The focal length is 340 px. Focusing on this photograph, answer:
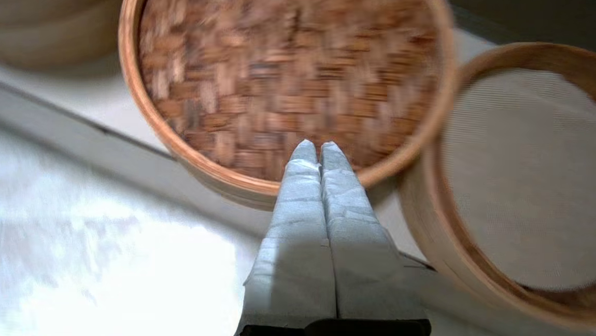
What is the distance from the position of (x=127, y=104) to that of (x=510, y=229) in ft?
1.35

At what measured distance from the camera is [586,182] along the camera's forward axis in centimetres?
34.3

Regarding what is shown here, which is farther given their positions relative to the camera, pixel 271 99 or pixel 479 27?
pixel 479 27

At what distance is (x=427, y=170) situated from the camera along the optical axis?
0.30 meters

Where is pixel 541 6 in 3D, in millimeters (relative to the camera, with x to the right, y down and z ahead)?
(303, -200, 425)

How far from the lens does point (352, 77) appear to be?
0.28 meters

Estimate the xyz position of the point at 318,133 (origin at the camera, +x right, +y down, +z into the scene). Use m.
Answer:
(0.015, -0.027, 0.268)

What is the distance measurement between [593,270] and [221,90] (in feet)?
1.22

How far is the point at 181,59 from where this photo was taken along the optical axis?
0.27 metres

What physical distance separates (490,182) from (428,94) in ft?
0.40

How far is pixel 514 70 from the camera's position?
35.6 cm

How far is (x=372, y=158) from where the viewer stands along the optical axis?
0.27 m

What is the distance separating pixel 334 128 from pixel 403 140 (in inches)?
2.19

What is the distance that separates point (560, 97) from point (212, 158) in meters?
0.36

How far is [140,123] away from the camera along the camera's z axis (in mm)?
364

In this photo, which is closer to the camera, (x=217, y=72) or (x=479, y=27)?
(x=217, y=72)

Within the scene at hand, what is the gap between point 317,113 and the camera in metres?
0.27

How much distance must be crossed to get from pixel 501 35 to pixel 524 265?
0.27 meters

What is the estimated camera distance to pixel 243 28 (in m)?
0.28

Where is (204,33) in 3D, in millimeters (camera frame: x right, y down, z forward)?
(-78, -112, 279)

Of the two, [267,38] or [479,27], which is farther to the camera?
[479,27]
